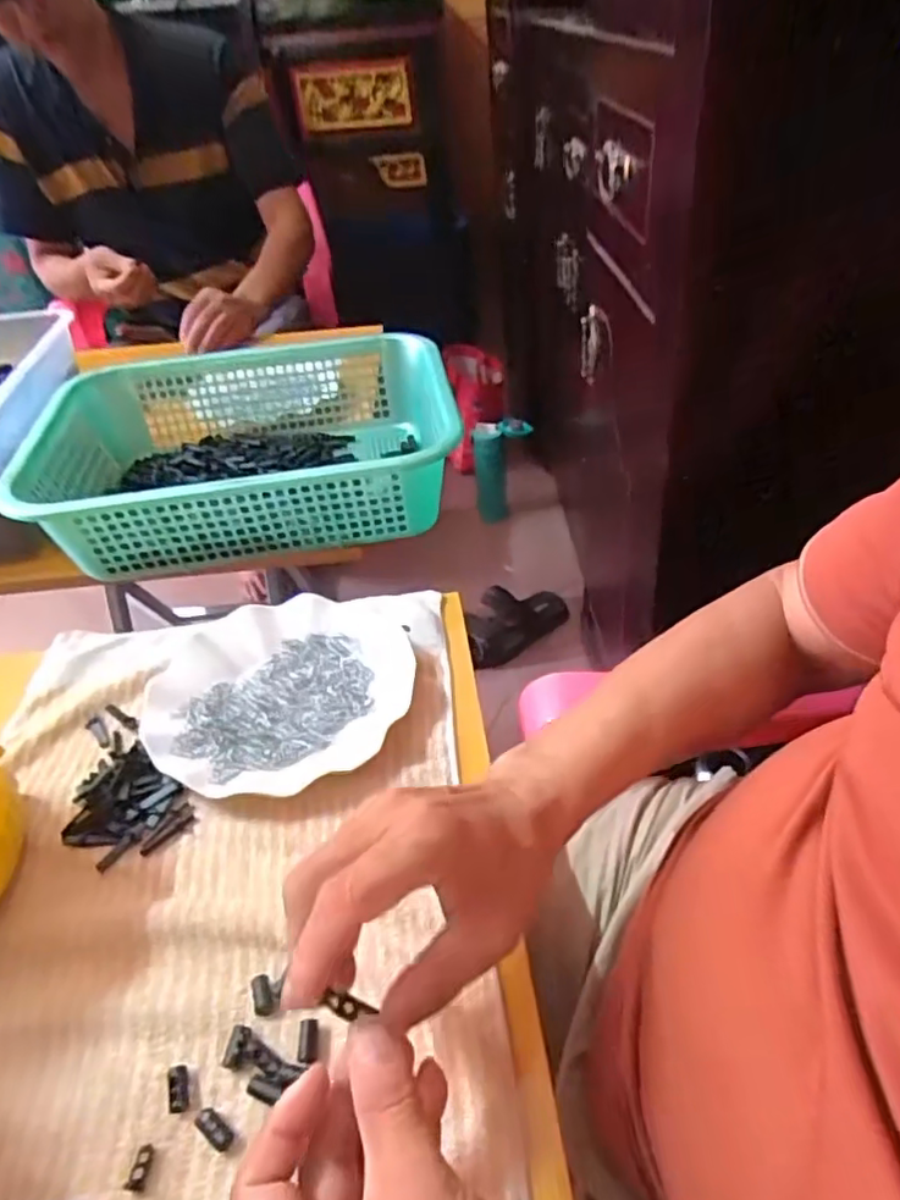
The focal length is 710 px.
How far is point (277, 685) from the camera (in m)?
0.501
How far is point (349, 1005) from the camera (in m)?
0.280
